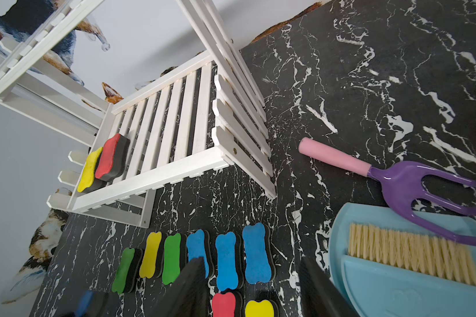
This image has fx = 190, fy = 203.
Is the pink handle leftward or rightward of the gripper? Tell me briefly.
Pretty sure it's right.
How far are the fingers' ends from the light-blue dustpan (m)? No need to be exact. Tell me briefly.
Distance is 0.19 m.
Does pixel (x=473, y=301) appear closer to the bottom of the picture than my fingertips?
Yes.
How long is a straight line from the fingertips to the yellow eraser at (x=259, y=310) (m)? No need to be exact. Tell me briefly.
Looks like 0.20 m.
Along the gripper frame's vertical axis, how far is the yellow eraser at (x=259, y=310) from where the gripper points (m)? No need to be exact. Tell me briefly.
The gripper should go 0.19 m down.
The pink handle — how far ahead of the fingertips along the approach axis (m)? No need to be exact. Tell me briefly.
0.20 m.
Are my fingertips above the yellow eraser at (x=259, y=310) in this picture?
Yes.
